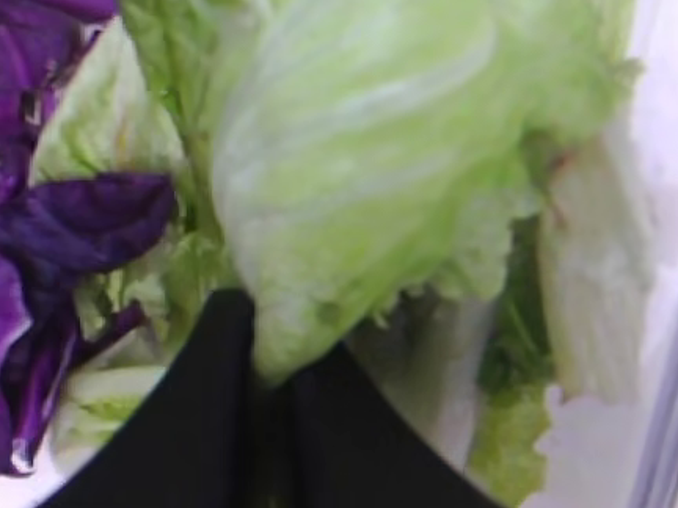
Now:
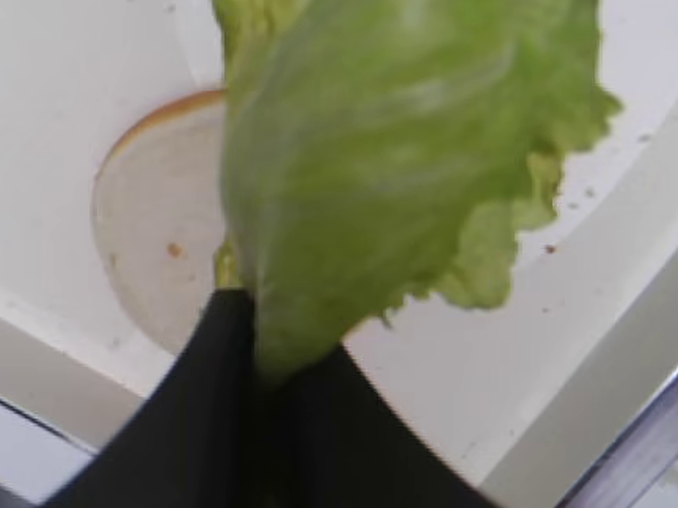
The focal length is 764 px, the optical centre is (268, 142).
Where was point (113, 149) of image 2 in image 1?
out of view
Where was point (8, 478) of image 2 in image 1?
out of view
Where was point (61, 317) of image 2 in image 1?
out of view
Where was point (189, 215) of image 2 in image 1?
out of view
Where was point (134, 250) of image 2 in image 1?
out of view
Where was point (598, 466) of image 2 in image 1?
out of view
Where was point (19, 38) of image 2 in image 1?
out of view
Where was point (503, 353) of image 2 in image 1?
out of view
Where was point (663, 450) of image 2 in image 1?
out of view
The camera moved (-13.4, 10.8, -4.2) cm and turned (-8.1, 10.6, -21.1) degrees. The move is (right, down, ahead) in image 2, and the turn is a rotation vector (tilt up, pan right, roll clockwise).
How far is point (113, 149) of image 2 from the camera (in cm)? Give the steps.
Match in image 1: out of view, so can't triangulate
Depth by eye ≈ 23.4 cm
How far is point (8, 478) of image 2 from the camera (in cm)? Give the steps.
Match in image 1: out of view, so can't triangulate
Depth by eye ≈ 29.3 cm
